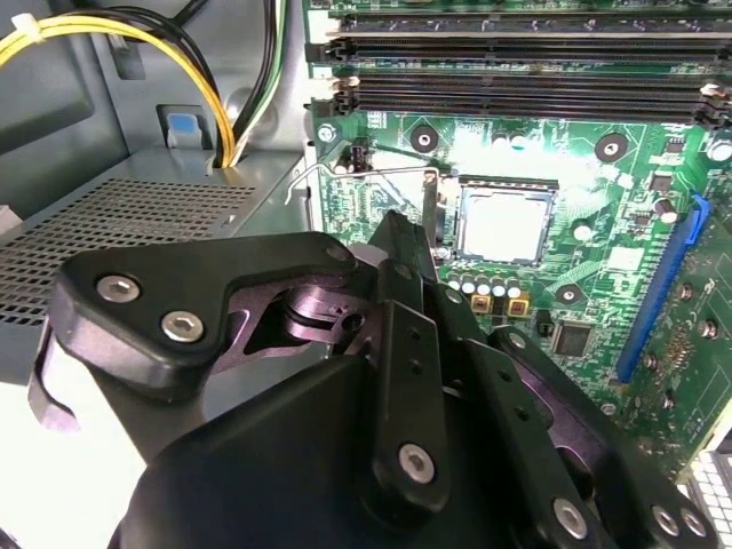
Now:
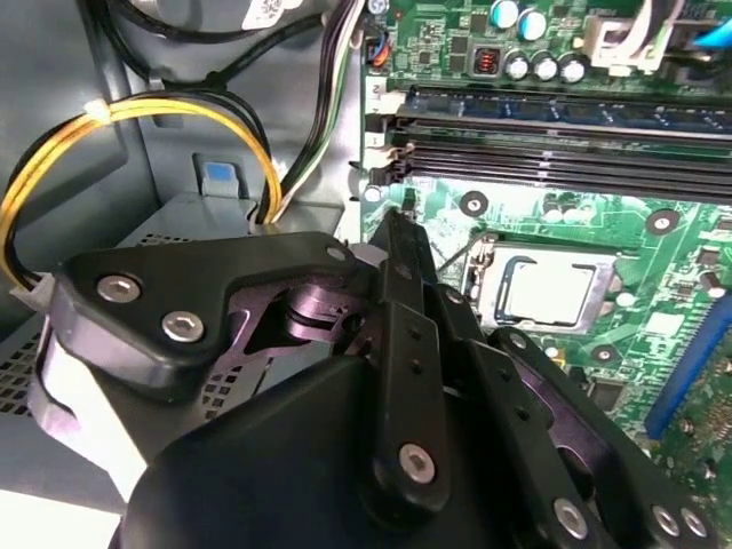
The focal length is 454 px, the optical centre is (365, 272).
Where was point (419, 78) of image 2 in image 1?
[358, 9]
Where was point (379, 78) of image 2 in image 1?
[320, 11]
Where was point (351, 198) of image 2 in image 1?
[308, 143]
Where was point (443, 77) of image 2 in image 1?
[381, 6]
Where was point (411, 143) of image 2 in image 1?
[355, 76]
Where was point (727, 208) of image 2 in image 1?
[675, 129]
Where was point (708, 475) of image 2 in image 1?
[666, 404]
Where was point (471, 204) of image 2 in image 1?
[422, 139]
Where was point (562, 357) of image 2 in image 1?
[525, 298]
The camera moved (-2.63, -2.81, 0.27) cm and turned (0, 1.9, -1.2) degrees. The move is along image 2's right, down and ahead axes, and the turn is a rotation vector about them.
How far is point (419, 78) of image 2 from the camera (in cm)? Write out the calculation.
Same point in image 1: (358, 9)
Lens distortion: small
Without the rotation = (358, 9) rotated by (0, -1.9, 1.2) degrees = (348, 9)
Disparity in x = 348 - 419 = -71 px
Pixels from centre = 348 - 365 = -17 px
Depth = (focal length * move right - pixels from centre * move ahead) / disparity = (454 * (-2.63) - (-17) * 0.27) / (-71) = (-1194.02 - (-4.59)) / (-71) = -1189.43 / (-71) = 16.8 cm
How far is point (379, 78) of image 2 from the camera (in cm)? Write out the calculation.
Same point in image 1: (320, 11)
Lens distortion: small
Without the rotation = (320, 11) rotated by (0, -1.9, 1.2) degrees = (310, 9)
Disparity in x = 310 - 379 = -69 px
Pixels from centre = 310 - 365 = -55 px
Depth = (focal length * move right - pixels from centre * move ahead) / disparity = (454 * (-2.63) - (-55) * 0.27) / (-69) = (-1194.02 - (-14.85)) / (-69) = -1179.17 / (-69) = 17.1 cm
